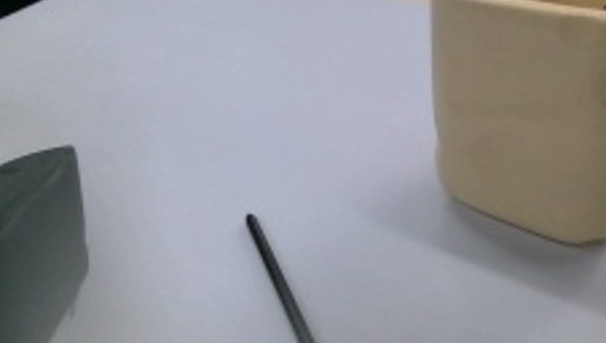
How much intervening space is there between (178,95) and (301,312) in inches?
8.21

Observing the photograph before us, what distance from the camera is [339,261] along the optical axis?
0.264 m

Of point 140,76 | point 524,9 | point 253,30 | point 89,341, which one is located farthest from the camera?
point 253,30

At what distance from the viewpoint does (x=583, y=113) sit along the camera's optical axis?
19.9cm

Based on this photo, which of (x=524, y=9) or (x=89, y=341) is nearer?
(x=524, y=9)

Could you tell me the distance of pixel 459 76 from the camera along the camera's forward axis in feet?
0.739

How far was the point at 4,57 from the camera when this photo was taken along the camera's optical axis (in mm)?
498

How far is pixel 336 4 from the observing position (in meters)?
0.477

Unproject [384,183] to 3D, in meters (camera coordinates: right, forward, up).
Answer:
(0.042, 0.299, -0.006)

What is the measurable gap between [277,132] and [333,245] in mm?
100

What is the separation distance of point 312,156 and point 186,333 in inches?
4.78

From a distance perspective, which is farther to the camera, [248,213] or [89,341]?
[248,213]

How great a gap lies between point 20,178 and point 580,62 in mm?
174

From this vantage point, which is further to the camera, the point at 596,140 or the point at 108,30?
the point at 108,30

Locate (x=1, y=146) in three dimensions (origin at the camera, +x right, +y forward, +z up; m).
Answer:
(-0.202, 0.385, 0.017)

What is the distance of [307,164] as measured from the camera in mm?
320

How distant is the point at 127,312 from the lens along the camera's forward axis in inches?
10.30

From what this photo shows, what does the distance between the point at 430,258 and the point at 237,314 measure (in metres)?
0.087

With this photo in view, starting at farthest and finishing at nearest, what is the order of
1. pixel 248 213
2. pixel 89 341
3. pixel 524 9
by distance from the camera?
pixel 248 213 > pixel 89 341 > pixel 524 9

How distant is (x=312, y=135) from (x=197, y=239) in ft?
0.310

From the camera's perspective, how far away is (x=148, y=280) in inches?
10.77

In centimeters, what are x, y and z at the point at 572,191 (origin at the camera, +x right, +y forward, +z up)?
(10.2, 22.2, -0.7)

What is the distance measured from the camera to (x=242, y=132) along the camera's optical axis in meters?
0.354
